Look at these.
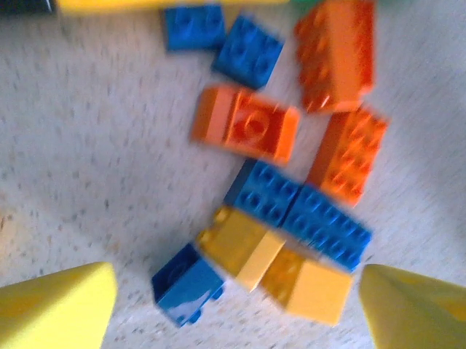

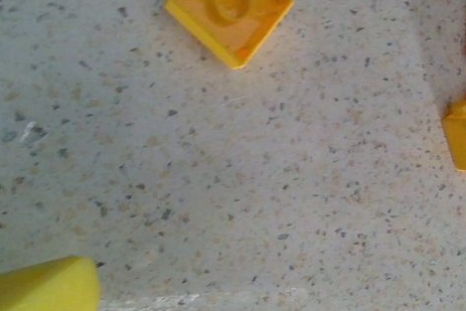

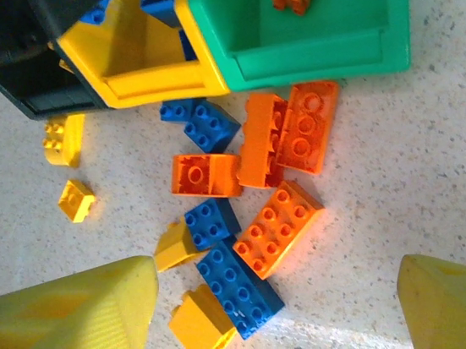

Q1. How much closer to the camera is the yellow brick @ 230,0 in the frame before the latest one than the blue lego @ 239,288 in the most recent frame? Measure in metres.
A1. 0.101

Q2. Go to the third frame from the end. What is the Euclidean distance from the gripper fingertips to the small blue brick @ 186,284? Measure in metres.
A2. 0.054

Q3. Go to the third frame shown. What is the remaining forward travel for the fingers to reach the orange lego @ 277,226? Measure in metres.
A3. 0.110

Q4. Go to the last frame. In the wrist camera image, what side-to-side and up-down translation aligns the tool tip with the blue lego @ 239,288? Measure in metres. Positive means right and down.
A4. [-0.024, 0.115]

